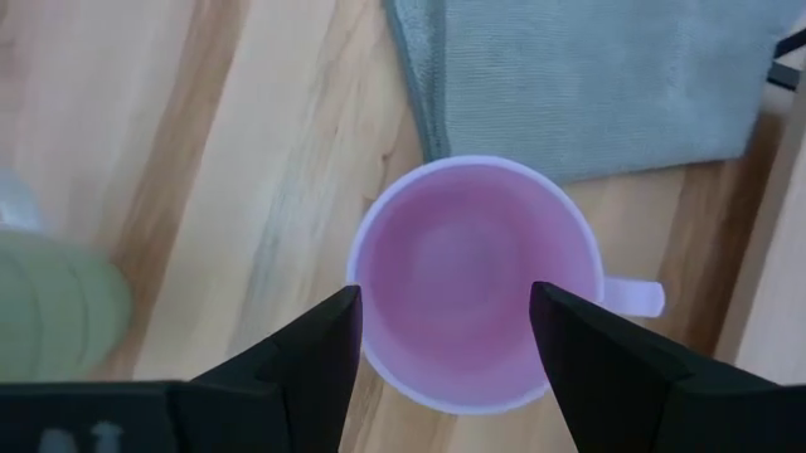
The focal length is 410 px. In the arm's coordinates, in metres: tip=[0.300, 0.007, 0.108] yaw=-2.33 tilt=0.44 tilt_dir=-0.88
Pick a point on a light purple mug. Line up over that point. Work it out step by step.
Light purple mug: at (474, 230)
Where the gripper would land: (422, 287)
Error right in the image ≈ 0.023 m
Error up in the image ≈ 0.024 m
Image right, in the arm's axes = (cos(yaw), sin(yaw)) = (cos(-2.33), sin(-2.33)) = (-0.688, -0.725)
Image up, in the arm's axes = (-sin(yaw), cos(yaw)) = (0.725, -0.688)
Move = error right × image right + error up × image up = 0.023 × (-0.688, -0.725) + 0.024 × (0.725, -0.688) = (0.002, -0.033) m
Target = tip + move = (0.300, 0.007) + (0.002, -0.033) = (0.302, -0.026) m
Length of the move = √(0.002² + (-0.033)²) = 0.033 m
Already lined up (within 0.02 m)? 0.033 ≥ 0.02, so no
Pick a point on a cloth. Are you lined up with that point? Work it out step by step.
Cloth: at (592, 88)
Where the gripper would land: (422, 287)
Error right in the image ≈ 0.095 m
Error up in the image ≈ 0.104 m
Image right, in the arm's axes = (cos(yaw), sin(yaw)) = (cos(-2.33), sin(-2.33)) = (-0.688, -0.725)
Image up, in the arm's axes = (-sin(yaw), cos(yaw)) = (0.725, -0.688)
Move = error right × image right + error up × image up = 0.095 × (-0.688, -0.725) + 0.104 × (0.725, -0.688) = (0.010, -0.140) m
Target = tip + move = (0.300, 0.007) + (0.010, -0.140) = (0.310, -0.133) m
Length of the move = √(0.010² + (-0.140)²) = 0.140 m
Lined up (within 0.02 m)? 0.140 ≥ 0.02, so no
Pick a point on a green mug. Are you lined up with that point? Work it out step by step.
Green mug: at (66, 296)
Where the gripper would land: (422, 287)
Error right in the image ≈ -0.144 m
Error up in the image ≈ -0.002 m
Image right, in the arm's axes = (cos(yaw), sin(yaw)) = (cos(-2.33), sin(-2.33)) = (-0.688, -0.725)
Image up, in the arm's axes = (-sin(yaw), cos(yaw)) = (0.725, -0.688)
Move = error right × image right + error up × image up = -0.144 × (-0.688, -0.725) + (-0.002) × (0.725, -0.688) = (0.098, 0.106) m
Target = tip + move = (0.300, 0.007) + (0.098, 0.106) = (0.398, 0.113) m
Length of the move = √(0.098² + 0.106²) = 0.144 m
Lined up (within 0.02 m)? 0.144 ≥ 0.02, so no
